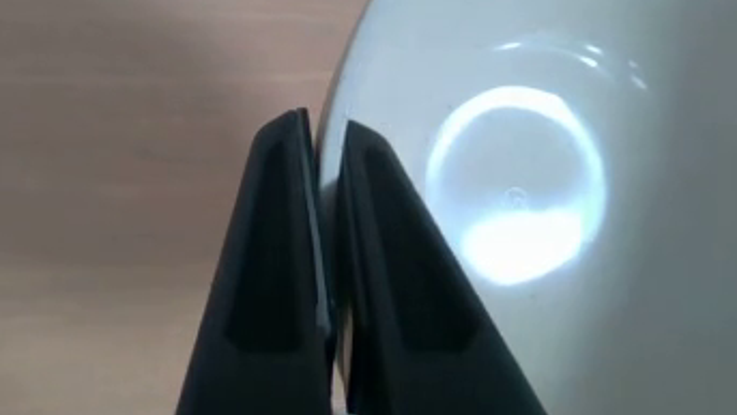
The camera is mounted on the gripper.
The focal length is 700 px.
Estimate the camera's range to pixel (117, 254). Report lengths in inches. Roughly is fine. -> about 10 in
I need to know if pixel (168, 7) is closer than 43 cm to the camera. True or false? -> true
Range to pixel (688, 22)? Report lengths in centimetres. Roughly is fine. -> about 17 cm
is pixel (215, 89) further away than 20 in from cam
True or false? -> false
